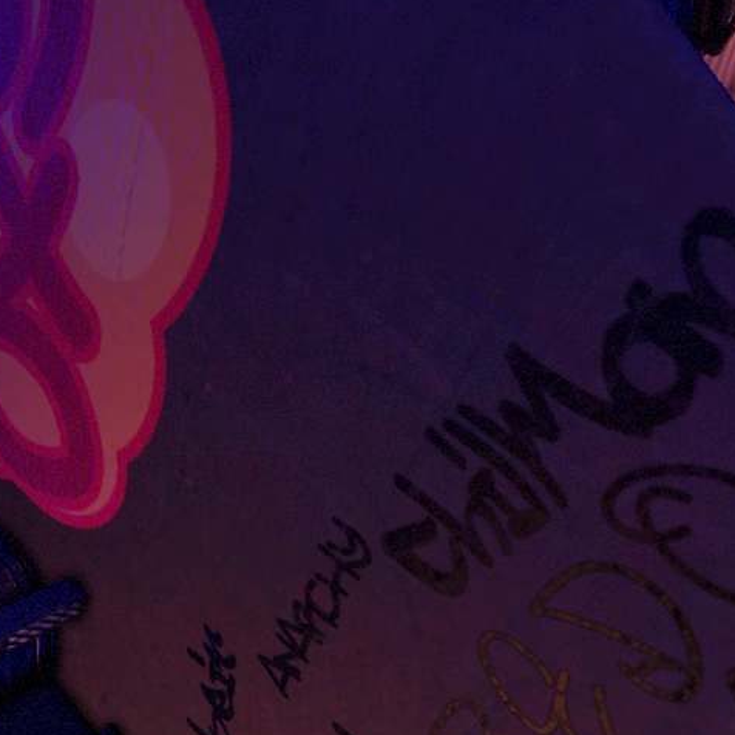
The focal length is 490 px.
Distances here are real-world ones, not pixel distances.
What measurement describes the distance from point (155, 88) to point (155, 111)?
0.10 metres

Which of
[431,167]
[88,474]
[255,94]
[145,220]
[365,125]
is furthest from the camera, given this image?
[88,474]

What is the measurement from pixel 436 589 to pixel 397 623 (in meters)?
0.28

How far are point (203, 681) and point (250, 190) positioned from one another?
2.73 m

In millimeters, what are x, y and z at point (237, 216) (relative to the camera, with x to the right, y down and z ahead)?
(-573, -661, 2311)

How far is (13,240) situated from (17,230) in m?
0.08

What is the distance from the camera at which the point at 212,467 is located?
259cm

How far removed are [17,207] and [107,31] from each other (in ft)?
4.04

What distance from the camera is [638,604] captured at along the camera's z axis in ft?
5.14

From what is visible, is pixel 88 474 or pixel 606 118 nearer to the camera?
pixel 606 118

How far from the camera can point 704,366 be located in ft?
4.66

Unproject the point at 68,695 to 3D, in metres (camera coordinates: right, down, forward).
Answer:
(-2.27, 2.51, 3.71)

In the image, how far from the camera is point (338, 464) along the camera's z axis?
2161mm

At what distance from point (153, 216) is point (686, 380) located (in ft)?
8.04

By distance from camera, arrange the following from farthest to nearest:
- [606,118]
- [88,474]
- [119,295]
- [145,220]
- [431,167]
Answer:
[88,474], [119,295], [145,220], [431,167], [606,118]

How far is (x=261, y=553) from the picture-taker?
2.47 metres

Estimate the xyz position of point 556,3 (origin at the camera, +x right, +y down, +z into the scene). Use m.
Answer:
(0.58, -1.09, 1.56)

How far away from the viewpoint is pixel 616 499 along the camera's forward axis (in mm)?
1577

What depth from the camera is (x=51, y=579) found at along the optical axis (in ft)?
11.8

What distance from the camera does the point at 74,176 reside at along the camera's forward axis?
288 cm

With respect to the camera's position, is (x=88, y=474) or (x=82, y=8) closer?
(x=82, y=8)

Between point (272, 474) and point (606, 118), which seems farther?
point (272, 474)

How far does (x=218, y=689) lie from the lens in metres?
2.78
